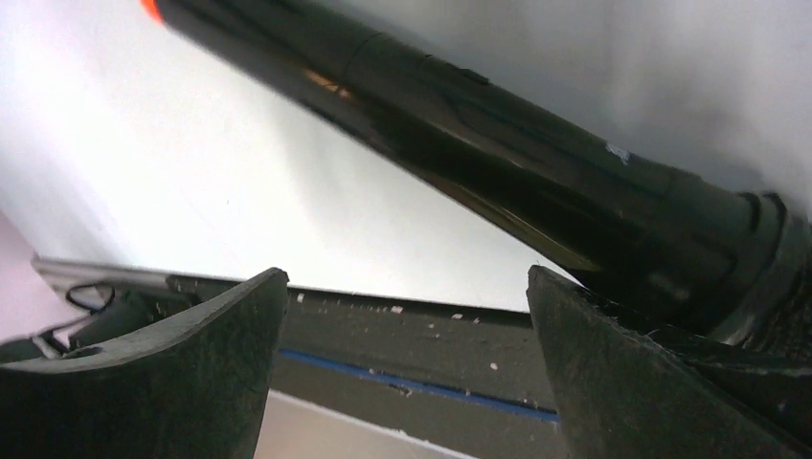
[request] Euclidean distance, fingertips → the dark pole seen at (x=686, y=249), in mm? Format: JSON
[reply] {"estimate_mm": 85}
